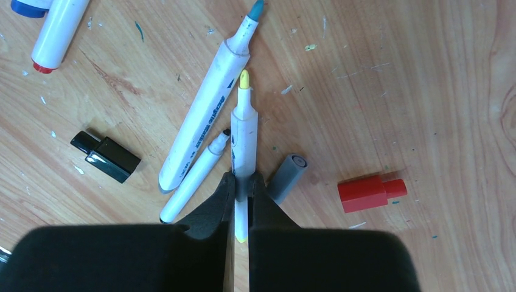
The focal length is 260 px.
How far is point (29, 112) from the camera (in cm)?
13.6
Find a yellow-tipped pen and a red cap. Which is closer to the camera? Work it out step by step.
Yellow-tipped pen: pixel (244, 75), depth ≈ 11.2 cm
Red cap: pixel (364, 194), depth ≈ 14.0 cm
Compare the depths: 11.2 < 14.0
Answer: yellow-tipped pen
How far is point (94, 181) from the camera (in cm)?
16.3
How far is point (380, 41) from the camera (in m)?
0.104
